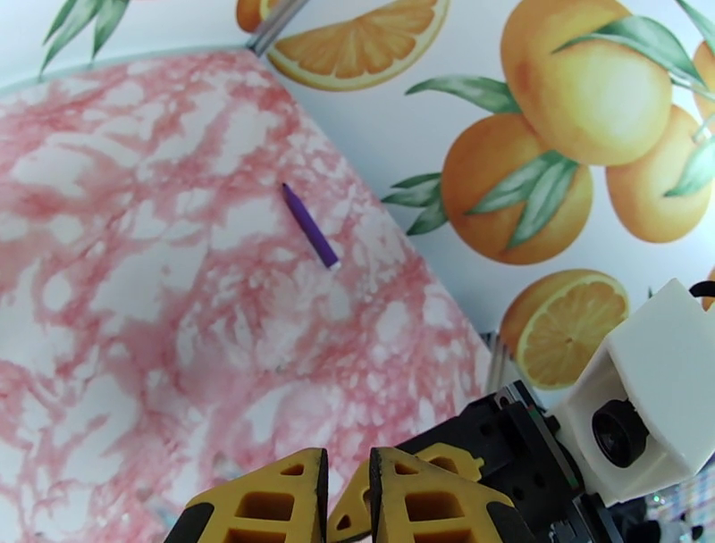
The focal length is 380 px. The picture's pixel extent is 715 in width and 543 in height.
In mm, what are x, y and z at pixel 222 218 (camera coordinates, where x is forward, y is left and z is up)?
(366, 128, 59)

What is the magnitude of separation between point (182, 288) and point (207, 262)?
0.133 feet

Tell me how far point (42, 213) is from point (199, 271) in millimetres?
159

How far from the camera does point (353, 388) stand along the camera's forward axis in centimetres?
38.9

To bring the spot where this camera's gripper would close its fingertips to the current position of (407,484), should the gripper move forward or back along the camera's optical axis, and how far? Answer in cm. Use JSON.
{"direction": "back", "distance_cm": 2.1}

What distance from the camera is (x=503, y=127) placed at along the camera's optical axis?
52.5 centimetres

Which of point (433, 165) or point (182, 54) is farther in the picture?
point (433, 165)

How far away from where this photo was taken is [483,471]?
11.0 cm

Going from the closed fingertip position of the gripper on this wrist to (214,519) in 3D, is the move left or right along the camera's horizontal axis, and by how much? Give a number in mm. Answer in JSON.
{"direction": "left", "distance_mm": 27}

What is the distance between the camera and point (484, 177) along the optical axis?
1.899 feet

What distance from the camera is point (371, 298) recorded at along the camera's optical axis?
1.566 ft

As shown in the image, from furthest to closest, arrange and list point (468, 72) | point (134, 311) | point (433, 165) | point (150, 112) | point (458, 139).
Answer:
point (433, 165) → point (458, 139) → point (468, 72) → point (150, 112) → point (134, 311)

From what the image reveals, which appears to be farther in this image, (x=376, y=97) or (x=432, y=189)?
(x=432, y=189)

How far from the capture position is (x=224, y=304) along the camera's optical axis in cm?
32.6

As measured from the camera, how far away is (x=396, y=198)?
0.663 m

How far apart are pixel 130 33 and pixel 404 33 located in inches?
16.31

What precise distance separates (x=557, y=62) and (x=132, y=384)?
25.60 inches

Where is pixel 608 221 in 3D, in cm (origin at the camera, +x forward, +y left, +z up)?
(51.6, -43.5, 9.2)

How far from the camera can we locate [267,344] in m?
0.340

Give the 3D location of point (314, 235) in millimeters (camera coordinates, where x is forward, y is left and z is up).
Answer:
(438, 41, 48)

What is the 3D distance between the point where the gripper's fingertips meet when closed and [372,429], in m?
0.312

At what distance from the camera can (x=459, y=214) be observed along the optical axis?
0.630 metres

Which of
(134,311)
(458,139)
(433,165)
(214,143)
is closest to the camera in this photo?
(134,311)

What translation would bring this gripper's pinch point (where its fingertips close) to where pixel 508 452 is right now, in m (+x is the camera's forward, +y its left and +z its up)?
(0.024, -0.054, -0.014)

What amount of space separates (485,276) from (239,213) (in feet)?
1.523

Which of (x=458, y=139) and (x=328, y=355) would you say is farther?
(x=458, y=139)

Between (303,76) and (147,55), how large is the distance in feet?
0.992
